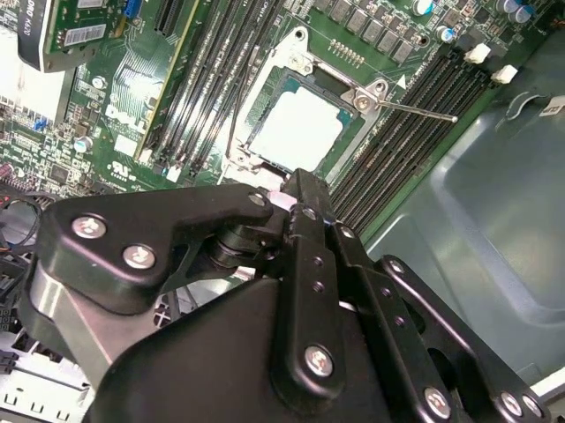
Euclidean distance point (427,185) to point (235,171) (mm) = 131
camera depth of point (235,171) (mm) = 241
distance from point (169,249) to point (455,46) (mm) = 182
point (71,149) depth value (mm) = 238
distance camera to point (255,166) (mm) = 235
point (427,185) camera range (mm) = 235
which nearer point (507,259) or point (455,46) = point (507,259)
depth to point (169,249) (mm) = 75
